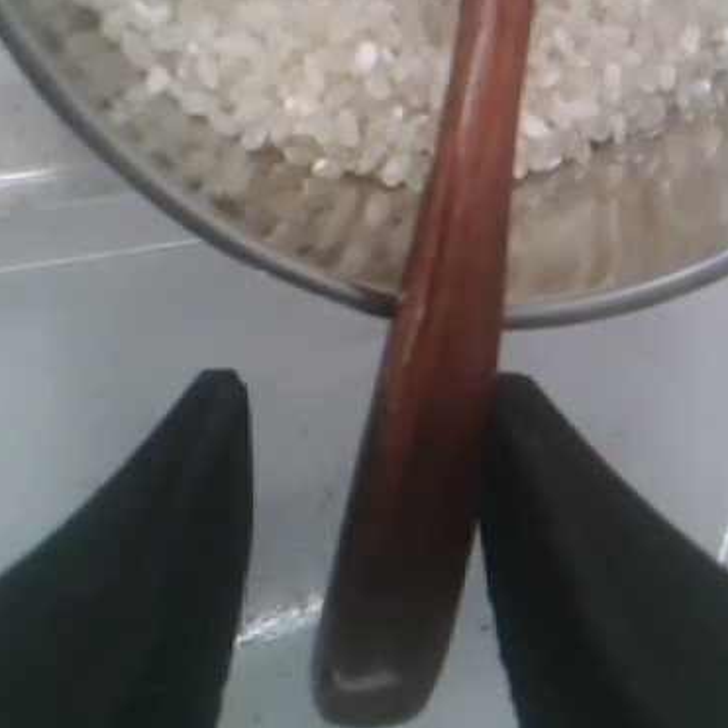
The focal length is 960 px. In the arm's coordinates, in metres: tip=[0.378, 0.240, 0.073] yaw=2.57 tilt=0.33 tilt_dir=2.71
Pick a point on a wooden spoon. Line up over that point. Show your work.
Wooden spoon: pixel (403, 552)
Going straight down, the gripper lands at: (365, 485)
Offset right in the picture ≈ 0.000 m
Offset up in the picture ≈ -0.001 m
Picture right, in the arm's axes = (cos(yaw), sin(yaw)) = (cos(2.57), sin(2.57)) = (-0.841, 0.541)
Picture up, in the arm's axes = (-sin(yaw), cos(yaw)) = (-0.541, -0.841)
Move = offset right * picture right + offset up * picture up = 0.000 * (-0.841, 0.541) + (-0.001) * (-0.541, -0.841) = (0.001, 0.001) m
Target = tip + move = (0.378, 0.240) + (0.001, 0.001) = (0.379, 0.241) m
Distance to move = sqrt(0.001^2 + 0.001^2) = 0.001 m
Already lined up (within 0.02 m)? 0.001 < 0.02, so yes
